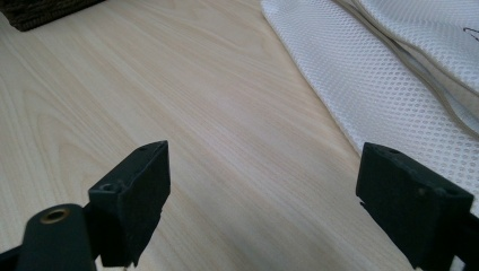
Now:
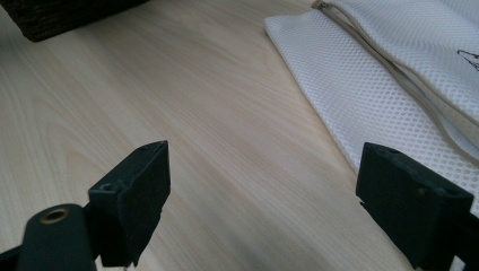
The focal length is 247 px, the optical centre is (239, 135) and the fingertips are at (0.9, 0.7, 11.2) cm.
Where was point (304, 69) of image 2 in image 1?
[303, 51]
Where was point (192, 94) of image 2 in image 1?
[187, 80]
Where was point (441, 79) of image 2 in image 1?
[448, 56]
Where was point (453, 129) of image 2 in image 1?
[461, 108]
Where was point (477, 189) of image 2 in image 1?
out of view
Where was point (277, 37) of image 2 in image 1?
[274, 20]
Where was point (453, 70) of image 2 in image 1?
[460, 47]
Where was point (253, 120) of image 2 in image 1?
[251, 105]
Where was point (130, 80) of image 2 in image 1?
[123, 68]
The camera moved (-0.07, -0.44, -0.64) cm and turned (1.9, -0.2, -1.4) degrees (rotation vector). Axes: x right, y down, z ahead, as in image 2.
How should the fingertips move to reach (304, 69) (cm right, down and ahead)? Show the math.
Same point in image 1: (303, 51)
Lens distortion: small
With the camera's turn undone = (303, 51) rotated by (-1.9, 0.2, 1.4) degrees = (305, 62)
Shift in y = 62 - 69 = -7 px, too small to triangulate
Depth ~ 20.9 cm
Right of the camera = (x - centre x) * depth / focal length = (304 - 239) * 20.9 / 247 = 5.5 cm
Down from the camera = (y - centre y) * depth / focal length = (69 - 135) * 20.9 / 247 = -5.6 cm
Offset = (right, down, depth) - fingertips = (5.5, -5.6, 20.9) - (0.9, 0.7, 11.2) = (4.6, -6.3, 9.7) cm
Is that point where the fingertips would close? no
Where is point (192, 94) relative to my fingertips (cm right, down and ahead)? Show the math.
Same point in image 1: (187, 80)
Lens distortion: small
With the camera's turn undone = (187, 80) rotated by (-1.9, 0.2, 1.4) degrees = (190, 87)
Shift in y = 87 - 94 = -7 px, too small to triangulate
Depth ~ 20.8 cm
Right of the camera = (x - centre x) * depth / focal length = (192 - 239) * 20.8 / 247 = -4.0 cm
Down from the camera = (y - centre y) * depth / focal length = (94 - 135) * 20.8 / 247 = -3.5 cm
Offset = (right, down, depth) - fingertips = (-4.0, -3.5, 20.8) - (0.9, 0.7, 11.2) = (-4.9, -4.2, 9.6) cm
Is that point where the fingertips would close? no
